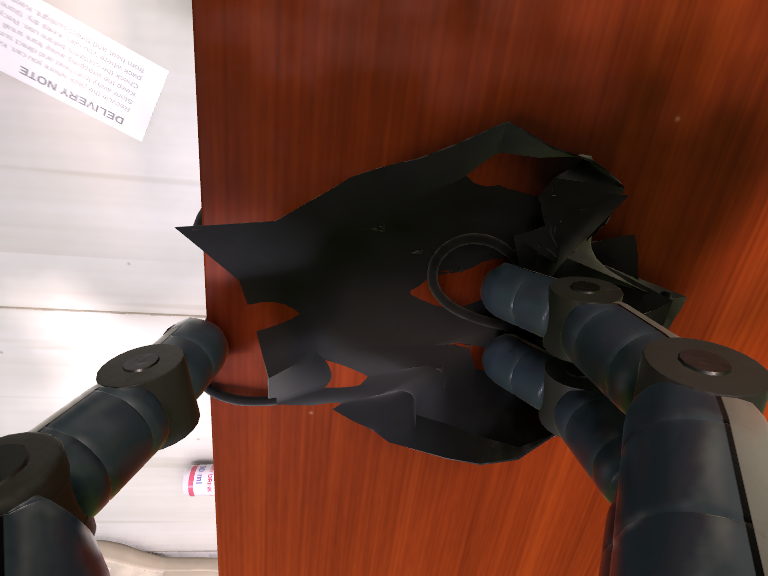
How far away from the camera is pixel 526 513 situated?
17.2 cm

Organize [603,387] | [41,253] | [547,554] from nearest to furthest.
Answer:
[603,387] → [547,554] → [41,253]

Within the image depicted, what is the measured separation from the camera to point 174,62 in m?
0.404

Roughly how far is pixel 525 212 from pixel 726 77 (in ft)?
0.200

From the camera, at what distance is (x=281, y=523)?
16.3 cm

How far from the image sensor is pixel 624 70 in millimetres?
111

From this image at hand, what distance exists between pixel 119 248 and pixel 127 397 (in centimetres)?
44.9

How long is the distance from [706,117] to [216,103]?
13.0cm

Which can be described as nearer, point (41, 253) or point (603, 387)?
point (603, 387)

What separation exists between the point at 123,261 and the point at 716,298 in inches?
20.38

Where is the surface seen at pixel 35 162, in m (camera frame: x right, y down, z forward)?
(-0.347, -0.125, 0.428)

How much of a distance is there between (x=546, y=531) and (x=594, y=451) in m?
0.109

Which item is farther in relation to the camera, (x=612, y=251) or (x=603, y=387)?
(x=612, y=251)

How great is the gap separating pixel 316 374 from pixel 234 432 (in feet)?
0.120

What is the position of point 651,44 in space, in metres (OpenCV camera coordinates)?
(0.068, -0.062, 0.109)

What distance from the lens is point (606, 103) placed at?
0.373ft

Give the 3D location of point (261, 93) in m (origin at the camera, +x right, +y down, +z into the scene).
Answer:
(-0.030, -0.048, 0.106)

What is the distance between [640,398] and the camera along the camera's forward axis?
0.069 meters

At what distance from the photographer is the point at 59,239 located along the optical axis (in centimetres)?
45.9

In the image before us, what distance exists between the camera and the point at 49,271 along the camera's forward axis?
471 mm

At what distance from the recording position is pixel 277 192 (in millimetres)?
116

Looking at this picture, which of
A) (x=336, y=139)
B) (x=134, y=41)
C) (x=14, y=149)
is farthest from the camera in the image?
(x=14, y=149)
